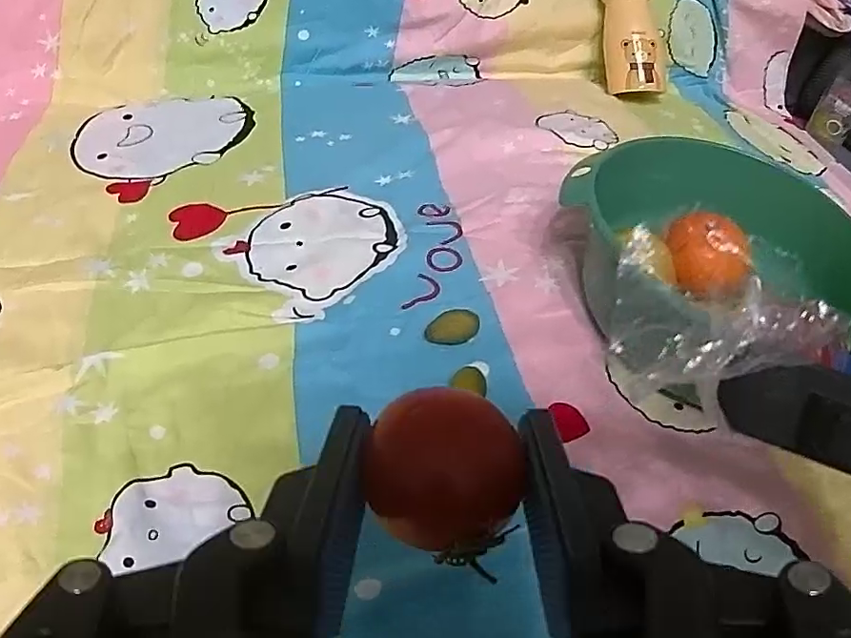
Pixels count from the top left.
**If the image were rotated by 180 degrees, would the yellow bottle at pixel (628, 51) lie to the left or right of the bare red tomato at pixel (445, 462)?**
Left

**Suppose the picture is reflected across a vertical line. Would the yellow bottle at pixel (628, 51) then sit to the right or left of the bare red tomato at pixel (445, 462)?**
Left

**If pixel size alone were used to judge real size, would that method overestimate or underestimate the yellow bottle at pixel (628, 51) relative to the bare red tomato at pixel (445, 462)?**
Underestimate

